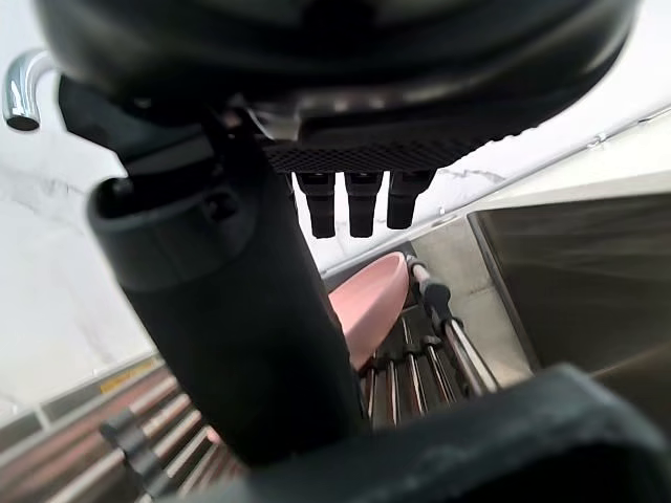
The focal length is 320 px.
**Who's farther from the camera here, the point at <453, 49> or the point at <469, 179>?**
The point at <469, 179>.

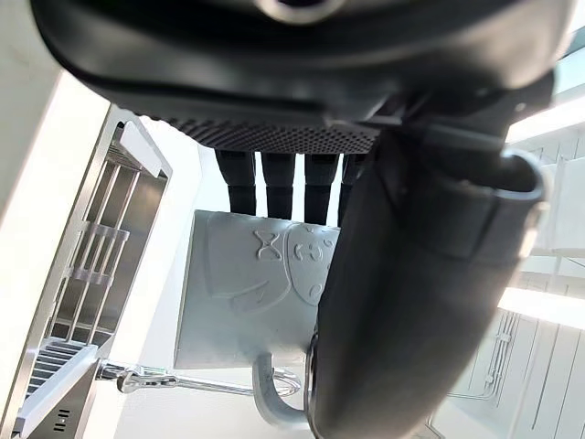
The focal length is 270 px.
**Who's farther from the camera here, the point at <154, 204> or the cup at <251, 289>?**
The point at <154, 204>.

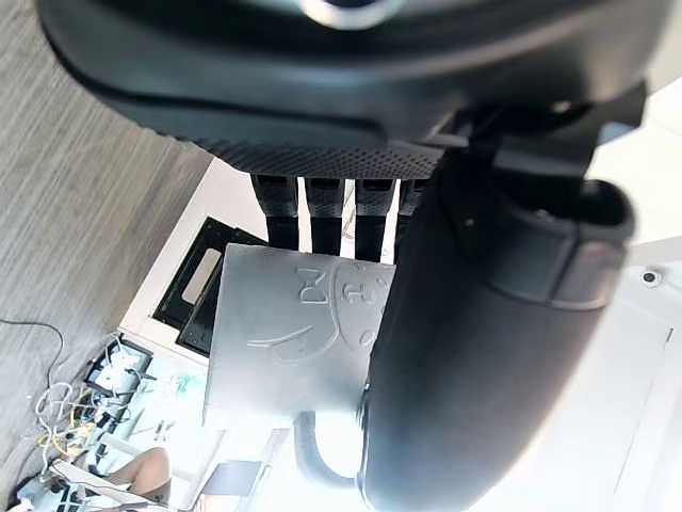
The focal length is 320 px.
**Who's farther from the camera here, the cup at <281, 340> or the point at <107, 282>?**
The point at <107, 282>.

